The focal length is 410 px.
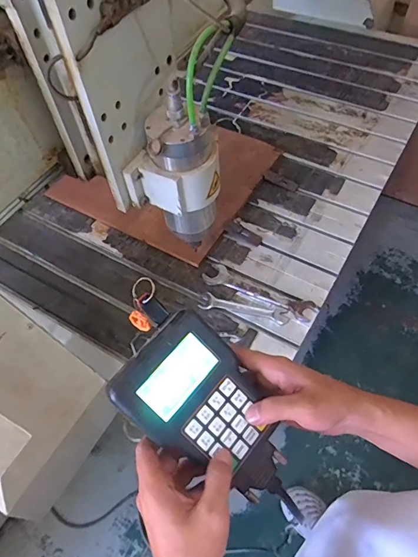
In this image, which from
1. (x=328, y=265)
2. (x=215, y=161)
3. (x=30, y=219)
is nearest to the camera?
(x=215, y=161)

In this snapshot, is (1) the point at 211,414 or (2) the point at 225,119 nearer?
(1) the point at 211,414

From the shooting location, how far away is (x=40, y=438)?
0.700 meters

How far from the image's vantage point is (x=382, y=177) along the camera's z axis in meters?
1.106

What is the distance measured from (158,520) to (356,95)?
1.285 m

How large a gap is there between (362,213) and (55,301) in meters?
0.754

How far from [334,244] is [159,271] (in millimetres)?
415

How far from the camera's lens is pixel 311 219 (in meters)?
1.015

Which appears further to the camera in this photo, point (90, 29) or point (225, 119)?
point (225, 119)

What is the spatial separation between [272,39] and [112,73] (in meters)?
1.143

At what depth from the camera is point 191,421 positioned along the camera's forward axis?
0.367 meters

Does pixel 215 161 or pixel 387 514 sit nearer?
pixel 387 514

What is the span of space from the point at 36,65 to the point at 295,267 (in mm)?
641

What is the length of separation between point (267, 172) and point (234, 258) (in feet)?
0.929

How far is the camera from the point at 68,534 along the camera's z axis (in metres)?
1.320

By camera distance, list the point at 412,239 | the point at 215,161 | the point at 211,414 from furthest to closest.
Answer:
1. the point at 412,239
2. the point at 215,161
3. the point at 211,414

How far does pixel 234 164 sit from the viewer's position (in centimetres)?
111.7

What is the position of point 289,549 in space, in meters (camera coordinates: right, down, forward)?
(0.246, 0.828, 1.261)

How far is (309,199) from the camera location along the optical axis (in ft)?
3.430

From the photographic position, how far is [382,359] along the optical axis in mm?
1576

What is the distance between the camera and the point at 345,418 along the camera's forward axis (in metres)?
0.384

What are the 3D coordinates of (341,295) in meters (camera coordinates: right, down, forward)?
(0.553, 0.070, 1.725)

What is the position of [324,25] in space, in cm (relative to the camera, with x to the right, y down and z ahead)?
(42.6, -93.2, 151.9)
